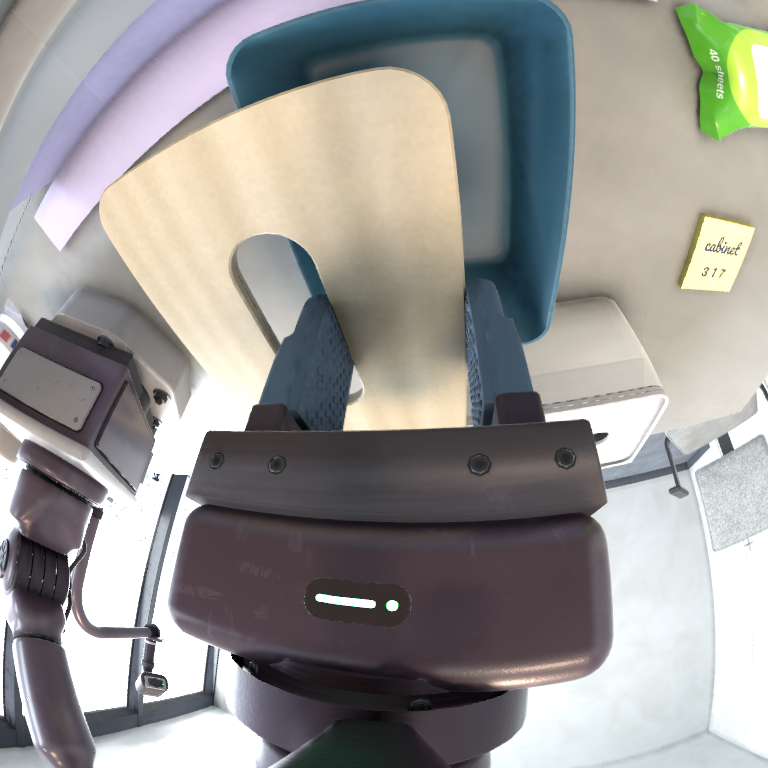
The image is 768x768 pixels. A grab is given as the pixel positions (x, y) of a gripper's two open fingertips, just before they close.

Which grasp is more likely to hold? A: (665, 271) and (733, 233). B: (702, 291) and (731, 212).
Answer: B

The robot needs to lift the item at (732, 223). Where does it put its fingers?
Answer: [[704, 291], [725, 210]]

